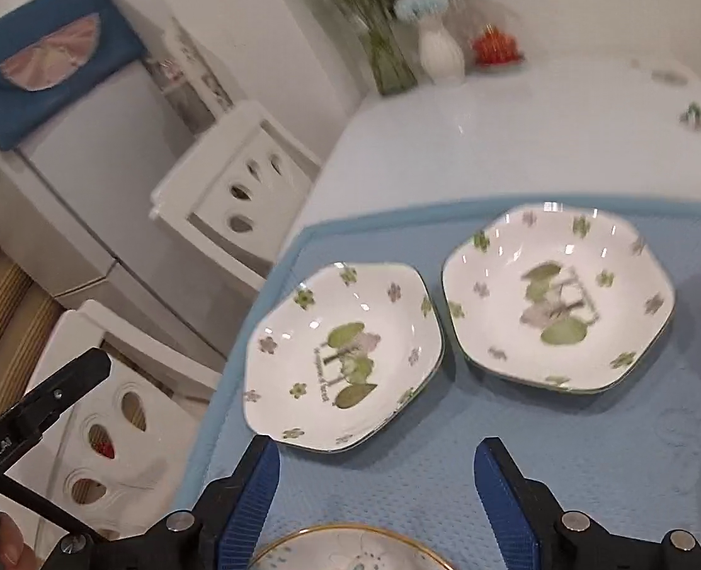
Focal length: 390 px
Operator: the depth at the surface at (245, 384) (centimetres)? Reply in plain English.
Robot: The depth of the surface at (245, 384) is 33.7 cm.
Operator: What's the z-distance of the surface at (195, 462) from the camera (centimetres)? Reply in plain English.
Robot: Seen from the camera, the surface at (195, 462) lies at a depth of 34.1 cm.
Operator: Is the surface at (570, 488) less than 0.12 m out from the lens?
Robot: nope
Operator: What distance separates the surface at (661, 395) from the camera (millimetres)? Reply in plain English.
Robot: Seen from the camera, the surface at (661, 395) lies at a depth of 204 mm.
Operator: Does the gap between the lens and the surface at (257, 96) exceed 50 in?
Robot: nope
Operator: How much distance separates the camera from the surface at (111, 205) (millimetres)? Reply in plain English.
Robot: The estimated depth of the surface at (111, 205) from the camera is 843 mm.
